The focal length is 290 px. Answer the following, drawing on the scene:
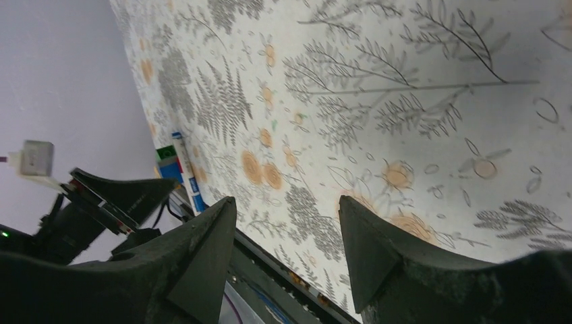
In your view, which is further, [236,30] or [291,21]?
[236,30]

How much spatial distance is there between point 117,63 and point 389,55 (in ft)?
2.370

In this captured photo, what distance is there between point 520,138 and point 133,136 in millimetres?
793

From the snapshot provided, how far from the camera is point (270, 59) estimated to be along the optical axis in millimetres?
232

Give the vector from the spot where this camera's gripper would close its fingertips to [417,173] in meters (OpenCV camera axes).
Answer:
(0.073, -0.014, 0.012)

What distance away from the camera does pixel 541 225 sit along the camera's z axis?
12.3 centimetres

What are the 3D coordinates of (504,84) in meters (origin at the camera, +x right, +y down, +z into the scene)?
(0.087, -0.033, 0.117)

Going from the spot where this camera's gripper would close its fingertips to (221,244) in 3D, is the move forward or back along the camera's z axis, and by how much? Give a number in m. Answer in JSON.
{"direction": "back", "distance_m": 0.032}

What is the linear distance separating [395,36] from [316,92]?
69 millimetres

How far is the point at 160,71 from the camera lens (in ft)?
1.547

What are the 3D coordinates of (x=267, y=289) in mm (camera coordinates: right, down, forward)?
(-30, 176, 412)

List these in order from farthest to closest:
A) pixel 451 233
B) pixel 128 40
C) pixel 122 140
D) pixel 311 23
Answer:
pixel 122 140, pixel 128 40, pixel 311 23, pixel 451 233

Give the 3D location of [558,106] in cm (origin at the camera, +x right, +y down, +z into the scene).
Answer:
(9.9, -2.1, 10.6)

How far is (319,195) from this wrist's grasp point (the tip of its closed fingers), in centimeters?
9.5

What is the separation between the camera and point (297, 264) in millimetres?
312

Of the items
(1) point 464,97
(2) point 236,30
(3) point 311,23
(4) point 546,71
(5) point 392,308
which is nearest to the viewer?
(5) point 392,308

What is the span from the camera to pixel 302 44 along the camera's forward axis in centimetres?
19.9

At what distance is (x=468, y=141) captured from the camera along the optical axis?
0.135m

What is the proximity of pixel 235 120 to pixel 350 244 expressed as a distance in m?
0.227

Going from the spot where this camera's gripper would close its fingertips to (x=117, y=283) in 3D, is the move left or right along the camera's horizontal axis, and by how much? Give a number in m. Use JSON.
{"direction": "left", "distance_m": 0.028}

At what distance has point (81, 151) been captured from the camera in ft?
2.230

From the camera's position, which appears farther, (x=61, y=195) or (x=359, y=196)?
(x=61, y=195)

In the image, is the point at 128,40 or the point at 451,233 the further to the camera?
the point at 128,40

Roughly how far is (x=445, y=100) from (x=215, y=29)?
23.2 cm

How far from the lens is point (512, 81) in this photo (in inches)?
4.51

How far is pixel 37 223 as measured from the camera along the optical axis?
0.658 m

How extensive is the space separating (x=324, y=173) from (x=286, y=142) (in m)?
0.047
